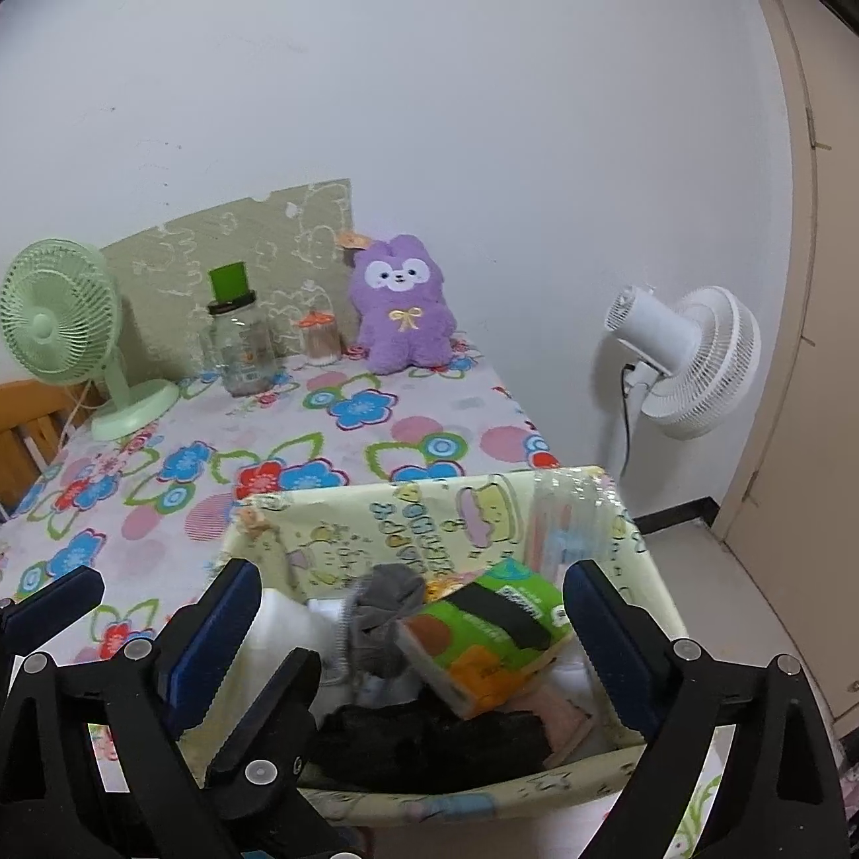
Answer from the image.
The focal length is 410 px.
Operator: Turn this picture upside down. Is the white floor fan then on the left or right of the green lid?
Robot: left
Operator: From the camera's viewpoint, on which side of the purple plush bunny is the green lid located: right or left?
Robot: left
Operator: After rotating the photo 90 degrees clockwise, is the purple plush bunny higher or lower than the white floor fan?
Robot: higher
